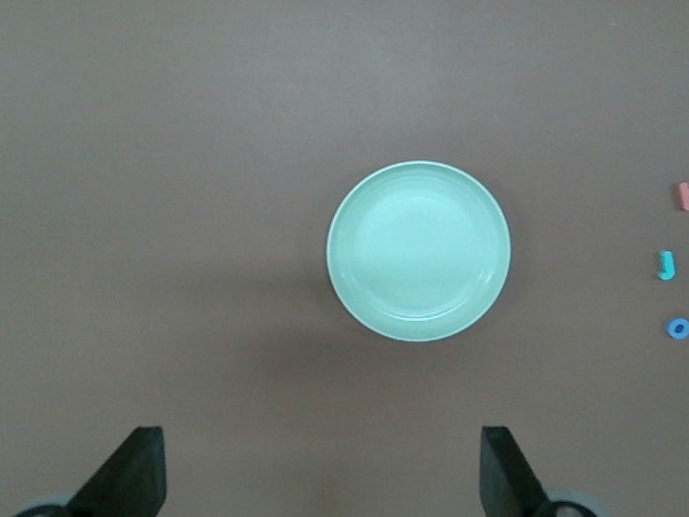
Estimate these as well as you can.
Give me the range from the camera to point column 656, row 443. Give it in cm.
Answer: That's 64 centimetres.
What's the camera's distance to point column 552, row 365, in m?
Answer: Looks like 0.62 metres.
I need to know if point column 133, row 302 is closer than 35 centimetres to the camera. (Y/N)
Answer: N
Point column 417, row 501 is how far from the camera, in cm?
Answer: 66 centimetres.
